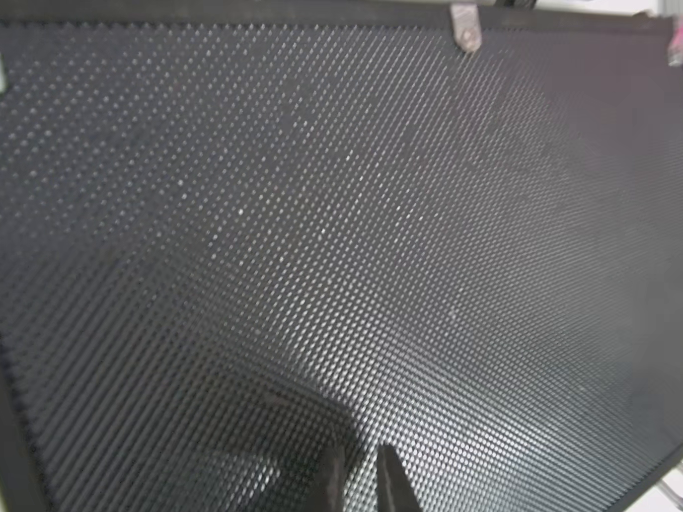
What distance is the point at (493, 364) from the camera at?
5 inches

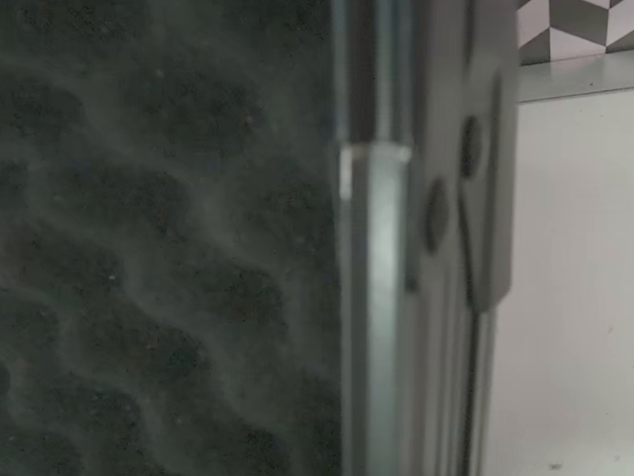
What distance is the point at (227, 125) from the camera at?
3 inches

